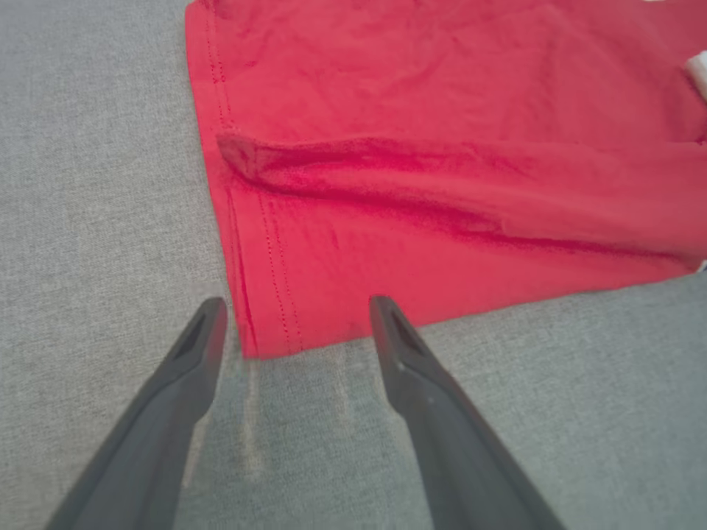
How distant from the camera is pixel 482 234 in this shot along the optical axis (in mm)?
177

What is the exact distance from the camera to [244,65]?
7.65 inches

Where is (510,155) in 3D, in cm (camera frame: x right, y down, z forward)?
(7.6, -5.3, 18.6)

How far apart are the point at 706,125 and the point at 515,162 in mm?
140

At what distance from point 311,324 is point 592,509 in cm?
15.1

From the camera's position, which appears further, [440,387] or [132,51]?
[132,51]

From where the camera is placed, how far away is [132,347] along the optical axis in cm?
14.3

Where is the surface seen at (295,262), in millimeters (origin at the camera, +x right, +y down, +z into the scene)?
(-26, -1, 160)

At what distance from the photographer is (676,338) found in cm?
20.5

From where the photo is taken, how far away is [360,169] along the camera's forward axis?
16.7 centimetres

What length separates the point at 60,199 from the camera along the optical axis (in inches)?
6.13

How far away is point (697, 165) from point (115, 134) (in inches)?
12.24

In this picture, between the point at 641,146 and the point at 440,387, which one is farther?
the point at 641,146

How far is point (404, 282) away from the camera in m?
0.165

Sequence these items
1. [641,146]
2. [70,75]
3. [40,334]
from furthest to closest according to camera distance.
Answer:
[641,146] > [70,75] > [40,334]

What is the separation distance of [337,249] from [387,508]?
10.8 centimetres

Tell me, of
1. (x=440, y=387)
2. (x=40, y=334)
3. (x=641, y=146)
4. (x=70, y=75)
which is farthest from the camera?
(x=641, y=146)

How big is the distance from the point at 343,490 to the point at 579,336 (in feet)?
0.434

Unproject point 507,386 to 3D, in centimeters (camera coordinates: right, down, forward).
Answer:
(6.8, 5.5, 17.5)

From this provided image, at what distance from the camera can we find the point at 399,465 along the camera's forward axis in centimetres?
15.6

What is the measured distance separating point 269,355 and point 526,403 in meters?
0.118

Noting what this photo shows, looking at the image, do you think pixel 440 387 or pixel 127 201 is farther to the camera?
pixel 127 201

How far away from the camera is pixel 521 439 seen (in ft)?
0.561
